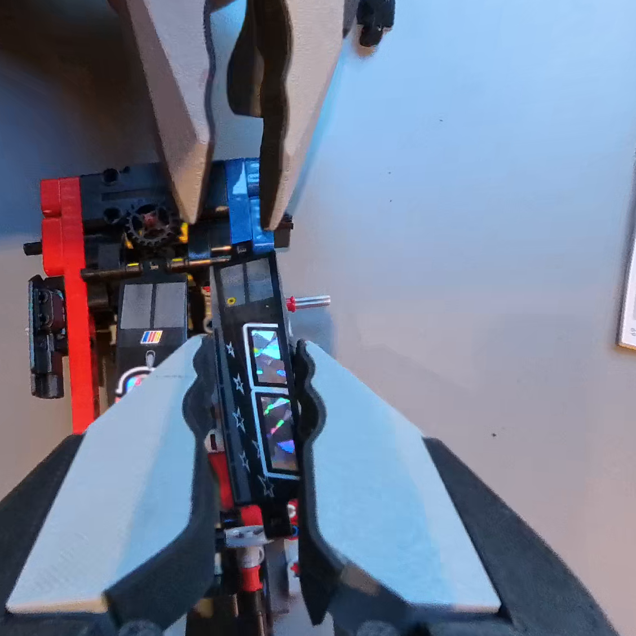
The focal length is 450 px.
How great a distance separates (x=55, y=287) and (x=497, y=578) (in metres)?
0.17

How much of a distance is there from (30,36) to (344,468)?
28.1 cm

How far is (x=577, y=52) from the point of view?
0.27 meters

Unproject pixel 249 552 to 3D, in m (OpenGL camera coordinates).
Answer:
(-0.022, -0.076, -0.134)

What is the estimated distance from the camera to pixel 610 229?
24.8 centimetres

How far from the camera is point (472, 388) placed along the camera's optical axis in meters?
0.22

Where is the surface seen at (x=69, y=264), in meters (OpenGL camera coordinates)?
(-0.095, 0.019, -0.165)

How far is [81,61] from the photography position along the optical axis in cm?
24.2

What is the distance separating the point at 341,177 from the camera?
0.24 meters

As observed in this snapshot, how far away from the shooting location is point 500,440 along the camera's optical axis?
8.50 inches

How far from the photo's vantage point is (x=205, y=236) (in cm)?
17.0

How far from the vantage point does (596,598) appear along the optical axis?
0.20 meters

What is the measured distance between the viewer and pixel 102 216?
17.1 cm

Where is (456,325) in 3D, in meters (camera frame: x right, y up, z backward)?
(0.063, -0.007, -0.228)
